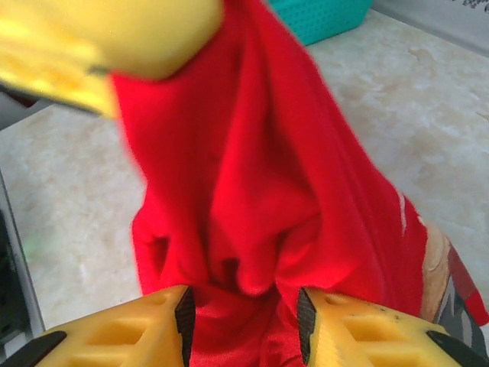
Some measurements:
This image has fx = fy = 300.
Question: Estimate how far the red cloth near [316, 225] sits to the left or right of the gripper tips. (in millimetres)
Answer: right by 19

